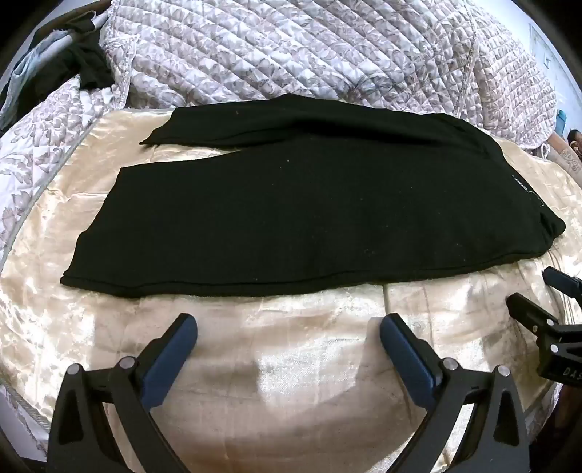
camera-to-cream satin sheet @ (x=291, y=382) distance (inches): 3.5
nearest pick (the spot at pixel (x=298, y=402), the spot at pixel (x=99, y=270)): spot at pixel (x=298, y=402)
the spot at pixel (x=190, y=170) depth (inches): 7.6
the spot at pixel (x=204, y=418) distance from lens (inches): 3.0
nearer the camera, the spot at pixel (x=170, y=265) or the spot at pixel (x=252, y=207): spot at pixel (x=170, y=265)
